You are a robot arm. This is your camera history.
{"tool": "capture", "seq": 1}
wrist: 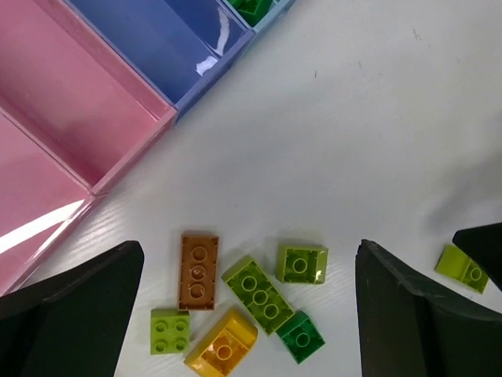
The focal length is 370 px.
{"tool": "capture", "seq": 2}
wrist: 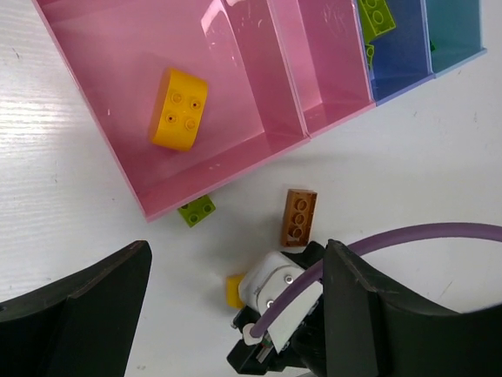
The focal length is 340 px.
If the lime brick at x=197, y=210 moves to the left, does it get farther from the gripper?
yes
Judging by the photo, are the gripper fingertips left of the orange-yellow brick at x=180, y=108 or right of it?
right
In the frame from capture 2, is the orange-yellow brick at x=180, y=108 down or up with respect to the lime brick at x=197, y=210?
up
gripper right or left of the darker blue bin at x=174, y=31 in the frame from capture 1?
right
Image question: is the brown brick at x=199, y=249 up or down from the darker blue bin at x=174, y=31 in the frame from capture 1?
down
